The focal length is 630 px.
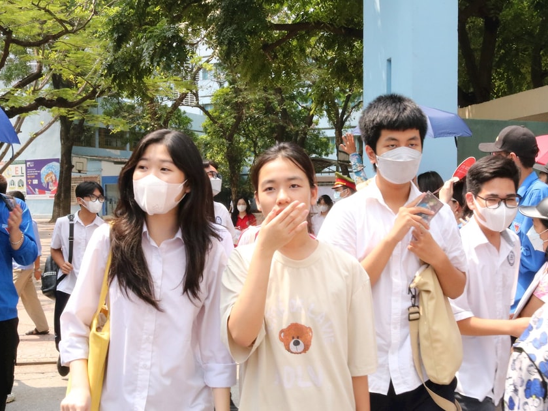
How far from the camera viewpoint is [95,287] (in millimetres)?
2276

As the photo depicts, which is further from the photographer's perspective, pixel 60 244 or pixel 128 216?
pixel 60 244

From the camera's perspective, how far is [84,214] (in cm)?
652

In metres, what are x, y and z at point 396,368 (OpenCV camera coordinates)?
(0.47, 0.63, 2.39)

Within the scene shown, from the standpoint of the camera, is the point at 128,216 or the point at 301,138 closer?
the point at 128,216

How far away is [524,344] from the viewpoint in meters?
1.82

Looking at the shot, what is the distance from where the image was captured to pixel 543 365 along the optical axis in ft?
5.67

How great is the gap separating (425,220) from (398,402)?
72cm

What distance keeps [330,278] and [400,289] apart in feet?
1.38

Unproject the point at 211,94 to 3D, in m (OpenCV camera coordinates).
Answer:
(-2.43, -4.27, 24.19)

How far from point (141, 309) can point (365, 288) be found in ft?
2.63

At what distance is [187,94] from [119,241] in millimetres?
18806

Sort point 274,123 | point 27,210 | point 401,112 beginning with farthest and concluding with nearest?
1. point 274,123
2. point 27,210
3. point 401,112

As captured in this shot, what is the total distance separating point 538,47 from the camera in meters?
12.1

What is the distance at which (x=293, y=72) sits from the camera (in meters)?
11.7

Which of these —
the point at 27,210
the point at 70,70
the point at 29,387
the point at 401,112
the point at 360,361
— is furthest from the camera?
the point at 70,70

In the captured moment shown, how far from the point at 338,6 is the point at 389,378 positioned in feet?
27.9

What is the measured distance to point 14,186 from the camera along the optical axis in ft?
120

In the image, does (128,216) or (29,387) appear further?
(29,387)

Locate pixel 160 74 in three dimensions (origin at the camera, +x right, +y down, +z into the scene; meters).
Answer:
(-2.42, -2.78, 13.30)

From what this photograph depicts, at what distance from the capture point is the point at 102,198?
256 inches

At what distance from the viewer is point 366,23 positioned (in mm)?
7762

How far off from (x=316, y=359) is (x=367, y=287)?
32cm
